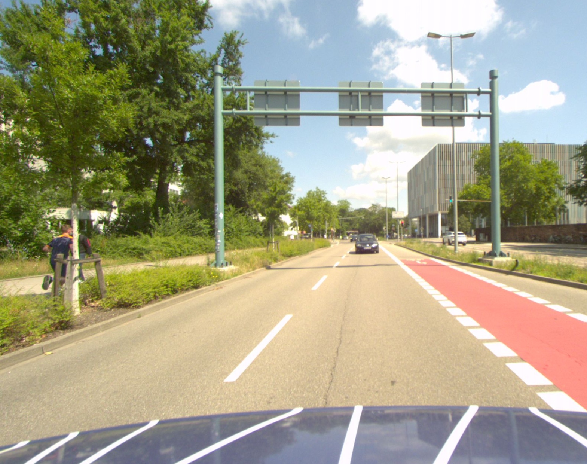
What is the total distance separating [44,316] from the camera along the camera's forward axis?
609 centimetres

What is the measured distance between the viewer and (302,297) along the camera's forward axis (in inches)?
360

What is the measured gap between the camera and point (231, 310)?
8143 mm

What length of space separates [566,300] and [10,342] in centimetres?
980

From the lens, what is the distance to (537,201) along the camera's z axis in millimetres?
45703

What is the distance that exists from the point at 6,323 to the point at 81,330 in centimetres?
121

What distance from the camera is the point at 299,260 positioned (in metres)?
21.6

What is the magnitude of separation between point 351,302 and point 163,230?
1669cm

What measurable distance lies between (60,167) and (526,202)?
192ft

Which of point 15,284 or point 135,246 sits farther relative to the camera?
point 135,246

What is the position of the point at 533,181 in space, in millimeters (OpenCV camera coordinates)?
(33067, -7015, 41656)

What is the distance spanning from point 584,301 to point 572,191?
3043 centimetres

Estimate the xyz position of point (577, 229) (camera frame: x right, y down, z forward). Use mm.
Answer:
(30899, -307, 31959)

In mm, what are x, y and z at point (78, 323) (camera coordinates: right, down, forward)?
(-3457, 1536, 6459)

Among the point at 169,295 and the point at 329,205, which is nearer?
the point at 169,295

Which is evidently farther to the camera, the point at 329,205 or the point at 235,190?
the point at 329,205

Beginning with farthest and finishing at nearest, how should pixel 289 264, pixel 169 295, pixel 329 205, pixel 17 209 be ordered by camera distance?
pixel 329 205 → pixel 289 264 → pixel 17 209 → pixel 169 295

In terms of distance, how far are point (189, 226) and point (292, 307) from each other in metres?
18.2

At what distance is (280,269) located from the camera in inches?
660

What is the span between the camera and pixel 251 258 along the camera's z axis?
1551cm

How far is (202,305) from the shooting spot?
9033 millimetres

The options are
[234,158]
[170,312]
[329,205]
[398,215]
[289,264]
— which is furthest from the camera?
[329,205]

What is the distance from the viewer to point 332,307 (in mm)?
7679
